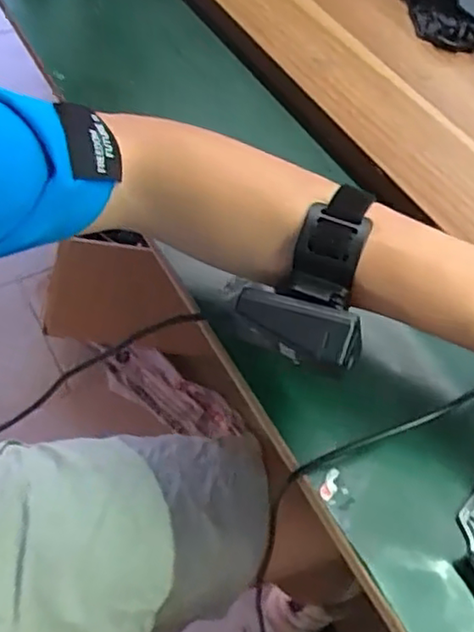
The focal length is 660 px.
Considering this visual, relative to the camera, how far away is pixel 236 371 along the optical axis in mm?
436

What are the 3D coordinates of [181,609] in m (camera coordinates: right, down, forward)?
(-0.043, 0.229, 0.544)

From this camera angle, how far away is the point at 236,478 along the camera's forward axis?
52.4cm

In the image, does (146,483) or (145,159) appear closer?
(145,159)

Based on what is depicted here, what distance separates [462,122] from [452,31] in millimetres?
129

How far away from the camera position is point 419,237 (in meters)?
0.355

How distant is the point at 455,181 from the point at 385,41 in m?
0.190

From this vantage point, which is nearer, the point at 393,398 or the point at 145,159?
the point at 145,159

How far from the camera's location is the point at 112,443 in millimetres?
555

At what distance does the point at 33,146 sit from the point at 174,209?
8.5 centimetres

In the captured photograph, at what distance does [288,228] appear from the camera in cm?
36.9

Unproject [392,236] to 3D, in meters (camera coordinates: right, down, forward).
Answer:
(0.085, -0.044, 0.353)

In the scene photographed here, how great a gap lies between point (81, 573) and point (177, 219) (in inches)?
10.80

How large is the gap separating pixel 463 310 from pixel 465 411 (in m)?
0.099

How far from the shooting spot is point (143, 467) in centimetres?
52.8

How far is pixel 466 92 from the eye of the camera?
1.870 ft

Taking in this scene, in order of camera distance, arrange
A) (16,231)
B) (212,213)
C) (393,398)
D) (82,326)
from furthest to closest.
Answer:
(82,326) → (393,398) → (212,213) → (16,231)

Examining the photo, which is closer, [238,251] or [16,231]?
[16,231]

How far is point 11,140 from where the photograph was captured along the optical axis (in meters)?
0.334

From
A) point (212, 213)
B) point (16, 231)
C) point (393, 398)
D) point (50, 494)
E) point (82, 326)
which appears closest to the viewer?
point (16, 231)

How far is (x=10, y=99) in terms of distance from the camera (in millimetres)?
341

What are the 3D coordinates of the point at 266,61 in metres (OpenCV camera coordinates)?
(0.027, -0.236, 0.591)

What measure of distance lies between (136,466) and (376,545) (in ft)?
0.721
